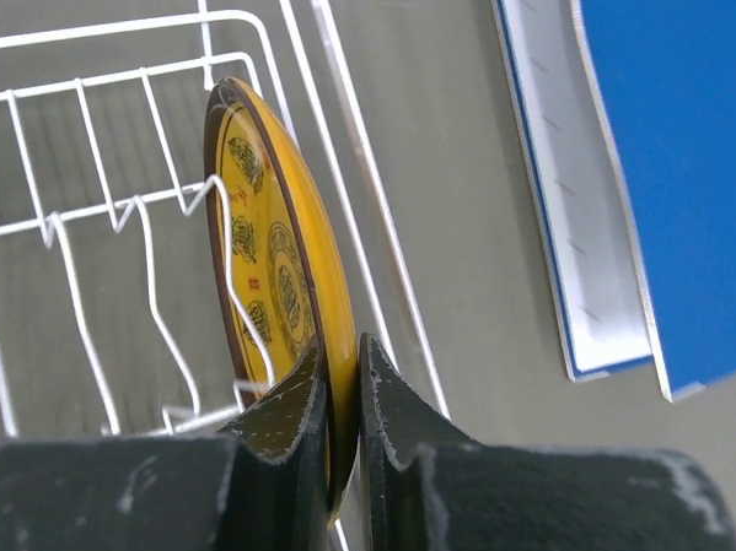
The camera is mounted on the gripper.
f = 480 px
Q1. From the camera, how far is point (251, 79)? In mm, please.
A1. Around 259 millimetres.

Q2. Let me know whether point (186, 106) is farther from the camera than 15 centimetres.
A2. Yes

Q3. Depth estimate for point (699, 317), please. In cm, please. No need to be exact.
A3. Maybe 24 centimetres.

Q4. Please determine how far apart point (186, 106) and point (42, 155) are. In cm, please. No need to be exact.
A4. I get 7 centimetres.

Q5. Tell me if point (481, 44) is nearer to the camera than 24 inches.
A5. Yes

